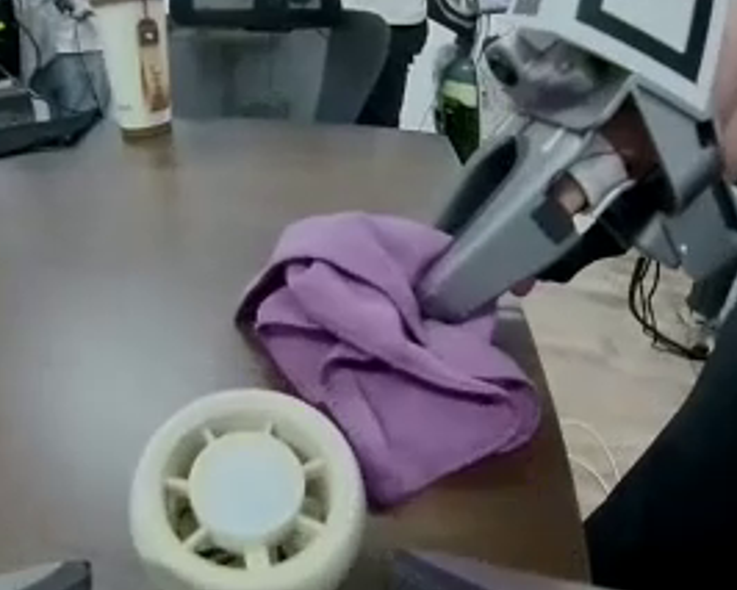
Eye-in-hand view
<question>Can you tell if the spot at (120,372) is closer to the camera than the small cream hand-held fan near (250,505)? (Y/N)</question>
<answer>N.</answer>
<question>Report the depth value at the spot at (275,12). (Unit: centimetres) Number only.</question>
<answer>78.1</answer>
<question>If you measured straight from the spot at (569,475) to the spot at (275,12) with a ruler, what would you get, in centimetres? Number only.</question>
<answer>92.3</answer>
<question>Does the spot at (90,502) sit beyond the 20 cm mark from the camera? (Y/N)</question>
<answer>N.</answer>
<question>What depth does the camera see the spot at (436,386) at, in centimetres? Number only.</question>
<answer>17.6</answer>
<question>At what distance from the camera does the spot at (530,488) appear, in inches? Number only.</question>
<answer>6.8</answer>
